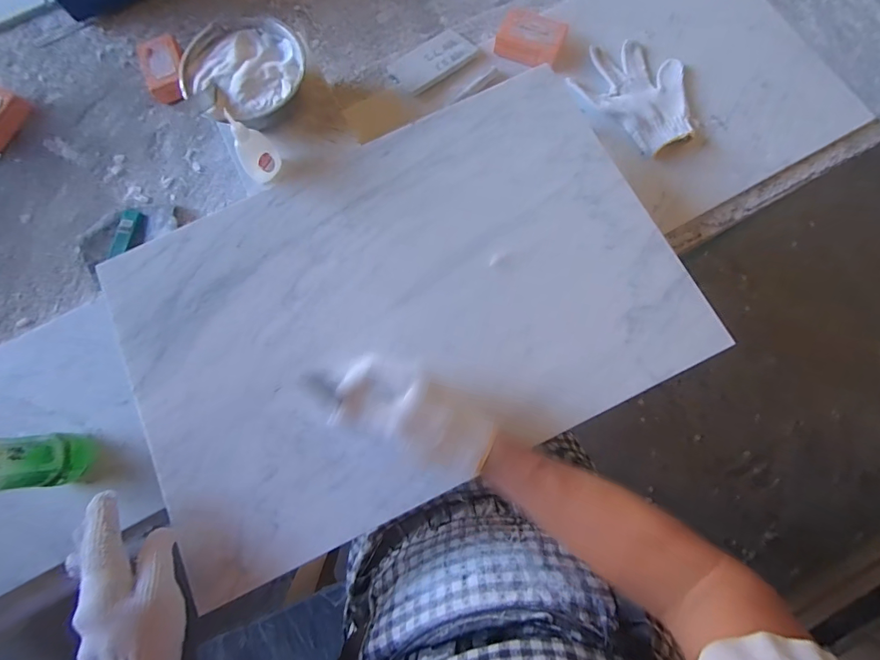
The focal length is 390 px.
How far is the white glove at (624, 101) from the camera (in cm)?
56.2
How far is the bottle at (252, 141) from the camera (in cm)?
43.9
